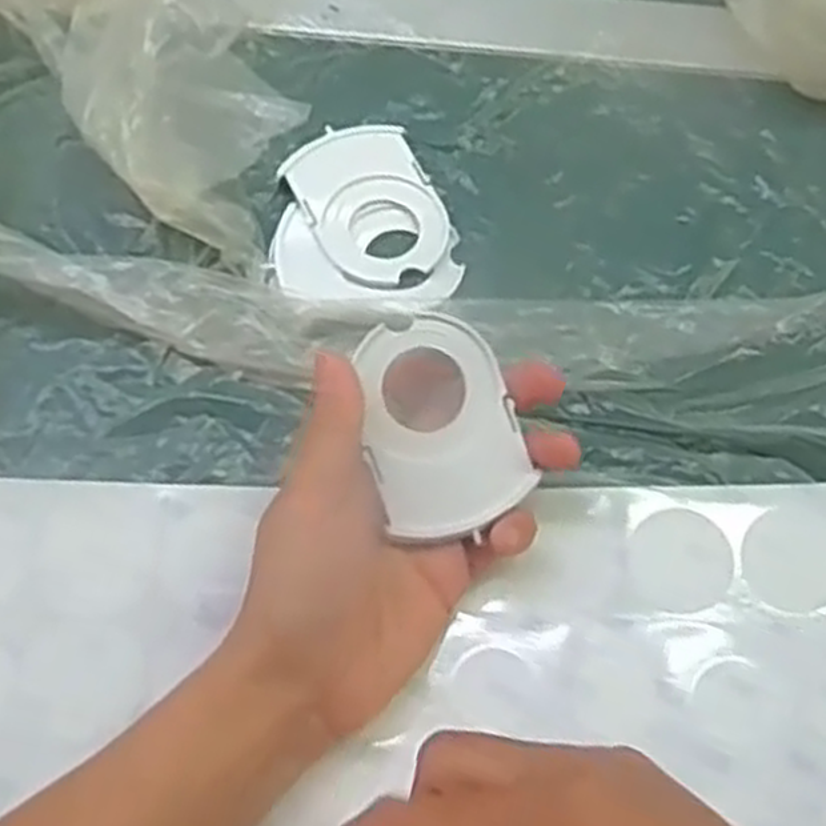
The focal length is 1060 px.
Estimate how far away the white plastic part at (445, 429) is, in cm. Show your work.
Endpoints: (414, 316), (477, 536)
Actual span: about 8.1 cm
Span in pixels = sqrt((477 - 414)^2 + (536 - 316)^2) = 229 px
Distance from the camera = focal length * actual span / span in pixels = 1060 * 8.1 / 229 = 37.5 cm
